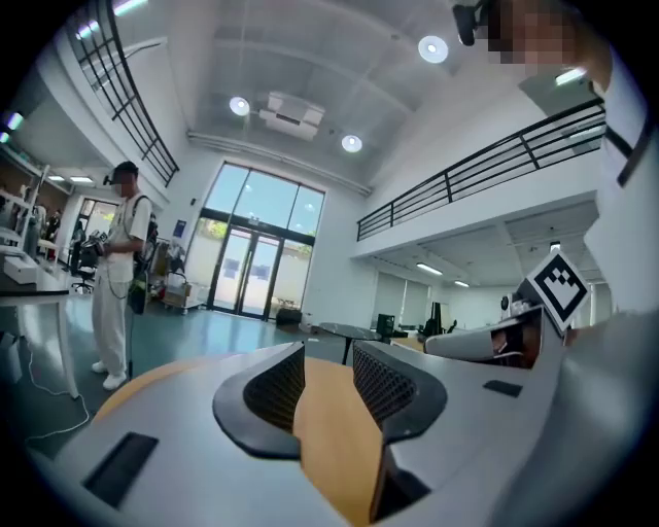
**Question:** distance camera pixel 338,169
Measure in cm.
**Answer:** 412 cm

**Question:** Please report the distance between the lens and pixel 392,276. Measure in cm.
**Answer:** 495 cm

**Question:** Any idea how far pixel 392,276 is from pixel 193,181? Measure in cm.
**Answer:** 639 cm

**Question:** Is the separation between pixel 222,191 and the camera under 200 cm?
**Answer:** no

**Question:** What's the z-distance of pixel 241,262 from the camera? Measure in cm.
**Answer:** 355 cm

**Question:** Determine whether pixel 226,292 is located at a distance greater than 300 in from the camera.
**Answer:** no

